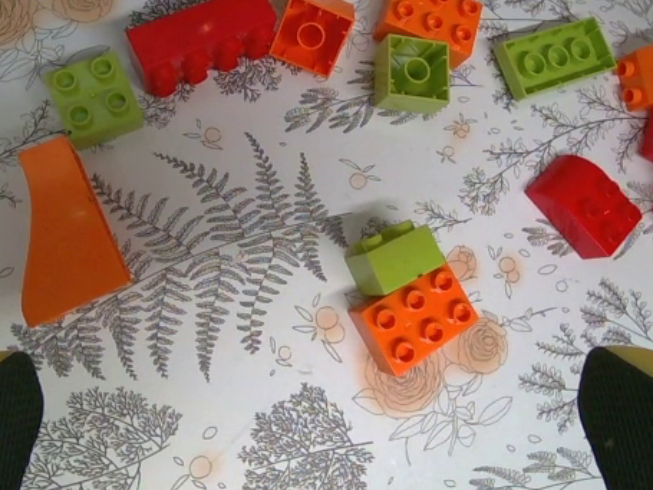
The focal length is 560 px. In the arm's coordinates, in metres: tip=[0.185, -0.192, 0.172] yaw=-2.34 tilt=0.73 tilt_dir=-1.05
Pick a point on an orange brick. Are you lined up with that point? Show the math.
Orange brick: at (425, 10)
Spot straight below the gripper: (218, 336)
Gap right in the image ≈ 0.097 m
Gap up in the image ≈ 0.155 m
Image right, in the arm's axes = (cos(yaw), sin(yaw)) = (cos(-2.34), sin(-2.34)) = (-0.696, -0.718)
Image up, in the arm's axes = (-sin(yaw), cos(yaw)) = (0.718, -0.696)
Move = gap right × image right + gap up × image up = 0.097 × (-0.696, -0.718) + 0.155 × (0.718, -0.696) = (0.044, -0.178) m
Target = tip + move = (0.185, -0.192) + (0.044, -0.178) = (0.229, -0.370) m
Distance to move = √(0.044² + (-0.178)²) = 0.183 m
Lined up (within 0.02 m)? 0.183 ≥ 0.02, so no
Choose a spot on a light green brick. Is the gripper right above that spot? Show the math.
Light green brick: at (543, 61)
Spot straight below the gripper: (218, 336)
Gap right in the image ≈ 0.167 m
Gap up in the image ≈ 0.138 m
Image right, in the arm's axes = (cos(yaw), sin(yaw)) = (cos(-2.34), sin(-2.34)) = (-0.696, -0.718)
Image up, in the arm's axes = (-sin(yaw), cos(yaw)) = (0.718, -0.696)
Move = gap right × image right + gap up × image up = 0.167 × (-0.696, -0.718) + 0.138 × (0.718, -0.696) = (-0.017, -0.216) m
Target = tip + move = (0.185, -0.192) + (-0.017, -0.216) = (0.168, -0.408) m
Distance to move = √((-0.017)² + (-0.216)²) = 0.217 m
Lined up (within 0.02 m)? 0.217 ≥ 0.02, so no
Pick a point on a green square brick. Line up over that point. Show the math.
Green square brick: at (94, 96)
Spot straight below the gripper: (218, 336)
Gap right in the image ≈ -0.057 m
Gap up in the image ≈ 0.099 m
Image right, in the arm's axes = (cos(yaw), sin(yaw)) = (cos(-2.34), sin(-2.34)) = (-0.696, -0.718)
Image up, in the arm's axes = (-sin(yaw), cos(yaw)) = (0.718, -0.696)
Move = gap right × image right + gap up × image up = -0.057 × (-0.696, -0.718) + 0.099 × (0.718, -0.696) = (0.111, -0.028) m
Target = tip + move = (0.185, -0.192) + (0.111, -0.028) = (0.296, -0.220) m
Distance to move = √(0.111² + (-0.028)²) = 0.114 m
Lined up already (within 0.02 m)? 0.114 ≥ 0.02, so no
